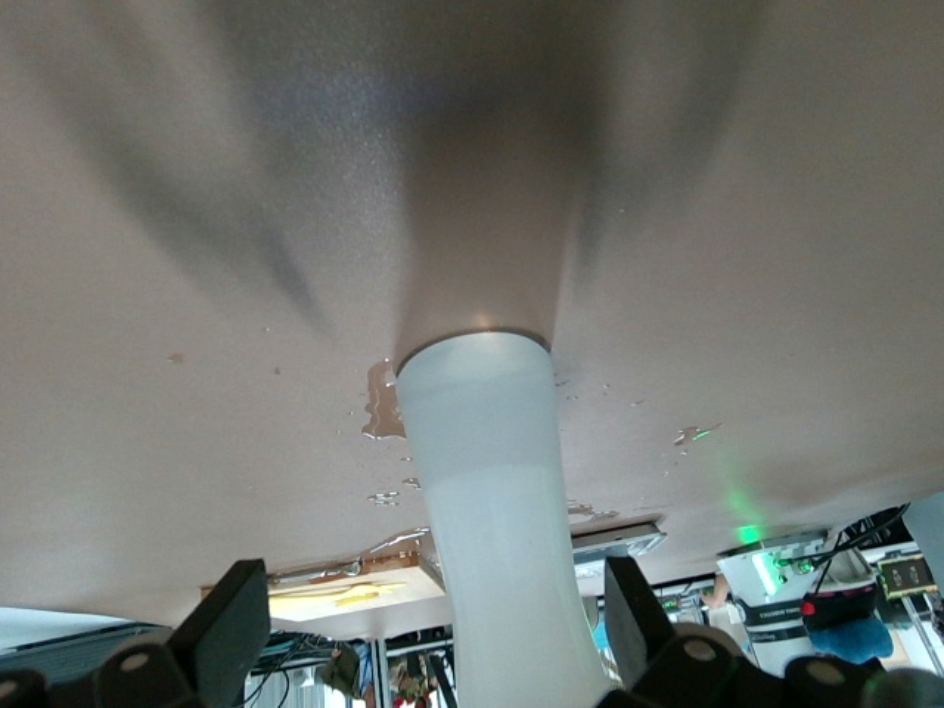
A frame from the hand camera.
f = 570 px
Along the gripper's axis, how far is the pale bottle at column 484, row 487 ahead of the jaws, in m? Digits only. 0.046
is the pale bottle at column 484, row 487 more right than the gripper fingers Yes
